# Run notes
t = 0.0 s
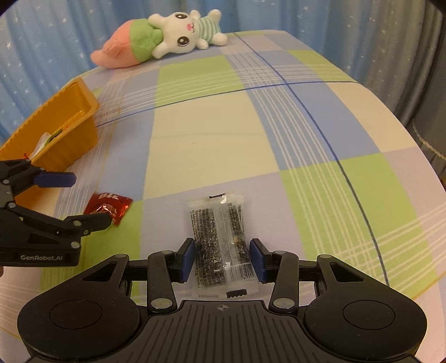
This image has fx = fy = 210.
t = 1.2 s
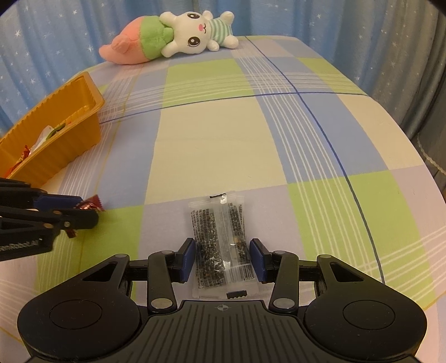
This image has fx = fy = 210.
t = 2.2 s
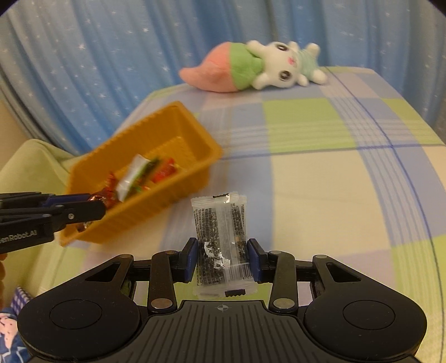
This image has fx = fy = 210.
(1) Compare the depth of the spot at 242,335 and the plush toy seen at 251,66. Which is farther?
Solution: plush toy seen at 251,66
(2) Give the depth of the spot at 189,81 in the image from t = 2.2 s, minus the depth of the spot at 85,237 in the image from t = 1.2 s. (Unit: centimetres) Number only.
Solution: 35
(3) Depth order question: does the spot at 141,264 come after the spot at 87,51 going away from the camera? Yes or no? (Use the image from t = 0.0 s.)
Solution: No
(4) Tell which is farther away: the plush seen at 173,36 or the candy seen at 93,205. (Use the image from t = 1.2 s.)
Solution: plush
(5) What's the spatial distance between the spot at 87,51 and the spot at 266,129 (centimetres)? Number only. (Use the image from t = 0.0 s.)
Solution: 76
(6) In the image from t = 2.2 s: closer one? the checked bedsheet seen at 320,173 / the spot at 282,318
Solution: spot at 282,318
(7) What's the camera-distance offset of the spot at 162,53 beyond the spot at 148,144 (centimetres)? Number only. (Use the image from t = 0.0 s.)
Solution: 16
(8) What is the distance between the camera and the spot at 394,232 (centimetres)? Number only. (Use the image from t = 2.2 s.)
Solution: 19
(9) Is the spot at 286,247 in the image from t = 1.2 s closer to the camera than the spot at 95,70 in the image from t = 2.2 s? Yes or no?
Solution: Yes
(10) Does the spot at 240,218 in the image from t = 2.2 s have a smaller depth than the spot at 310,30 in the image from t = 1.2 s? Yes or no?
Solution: Yes
